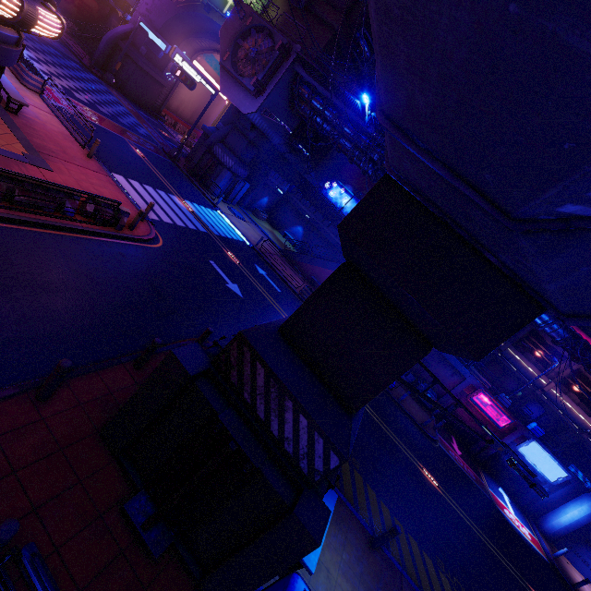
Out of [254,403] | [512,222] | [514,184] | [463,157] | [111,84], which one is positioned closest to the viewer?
[514,184]

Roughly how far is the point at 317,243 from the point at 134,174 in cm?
2178

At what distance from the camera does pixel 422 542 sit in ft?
37.7

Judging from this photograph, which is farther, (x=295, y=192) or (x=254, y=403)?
(x=295, y=192)

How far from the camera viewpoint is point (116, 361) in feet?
25.1

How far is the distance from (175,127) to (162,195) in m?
28.6

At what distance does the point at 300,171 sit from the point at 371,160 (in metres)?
15.8

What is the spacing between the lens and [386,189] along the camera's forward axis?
4.59 m

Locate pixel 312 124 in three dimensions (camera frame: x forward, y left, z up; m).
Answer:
(24.88, -1.44, 14.42)

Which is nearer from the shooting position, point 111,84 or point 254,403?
point 254,403

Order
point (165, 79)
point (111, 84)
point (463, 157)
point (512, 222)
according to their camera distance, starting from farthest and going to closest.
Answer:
point (165, 79)
point (111, 84)
point (512, 222)
point (463, 157)

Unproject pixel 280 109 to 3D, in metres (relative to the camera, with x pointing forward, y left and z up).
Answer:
(25.12, 1.30, 15.82)

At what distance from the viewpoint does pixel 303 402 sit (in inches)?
207

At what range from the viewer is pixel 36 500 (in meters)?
4.76

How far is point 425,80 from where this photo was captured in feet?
6.48

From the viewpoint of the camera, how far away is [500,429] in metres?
24.6

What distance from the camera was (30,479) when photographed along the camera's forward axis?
4.89 meters

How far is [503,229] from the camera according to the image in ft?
9.73

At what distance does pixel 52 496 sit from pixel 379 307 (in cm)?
636

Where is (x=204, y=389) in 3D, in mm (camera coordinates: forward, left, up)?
(5469, 1683, -1735)

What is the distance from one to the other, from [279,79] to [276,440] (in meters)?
25.8

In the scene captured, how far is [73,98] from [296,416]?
90.3ft

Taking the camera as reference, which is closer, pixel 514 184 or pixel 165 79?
pixel 514 184
